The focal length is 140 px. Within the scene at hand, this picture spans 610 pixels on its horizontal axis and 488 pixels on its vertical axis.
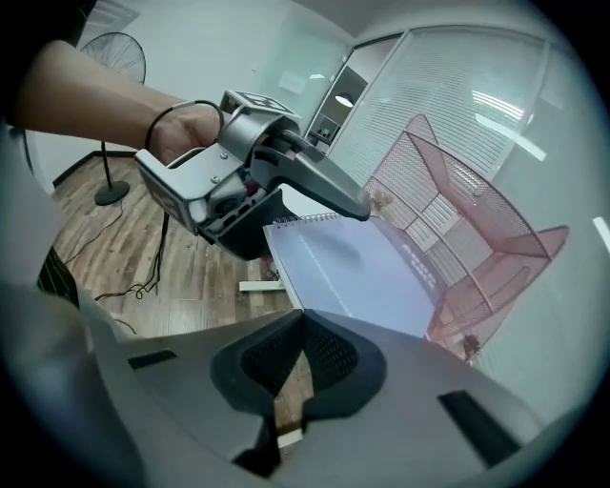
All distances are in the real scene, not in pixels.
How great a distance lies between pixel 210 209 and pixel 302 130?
2172 mm

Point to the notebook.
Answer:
[363,272]

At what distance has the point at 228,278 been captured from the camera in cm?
91.9

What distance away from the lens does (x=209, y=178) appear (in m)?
0.080

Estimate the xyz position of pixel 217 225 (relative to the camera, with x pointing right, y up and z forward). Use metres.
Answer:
(-0.075, 0.012, 0.111)

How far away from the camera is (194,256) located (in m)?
0.895

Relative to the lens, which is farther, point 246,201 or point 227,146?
point 246,201

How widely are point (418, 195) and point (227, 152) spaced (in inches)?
30.21

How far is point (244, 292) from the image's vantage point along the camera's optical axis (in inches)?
35.82

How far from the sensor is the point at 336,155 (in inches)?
43.02

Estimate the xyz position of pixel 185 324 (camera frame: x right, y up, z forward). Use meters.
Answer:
(-0.670, -0.473, 0.594)

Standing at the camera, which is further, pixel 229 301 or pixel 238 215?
pixel 229 301

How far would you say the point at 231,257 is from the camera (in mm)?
1041

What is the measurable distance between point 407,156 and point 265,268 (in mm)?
1203

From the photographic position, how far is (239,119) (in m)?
0.082

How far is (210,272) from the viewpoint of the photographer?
88.5 cm

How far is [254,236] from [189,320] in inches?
35.58
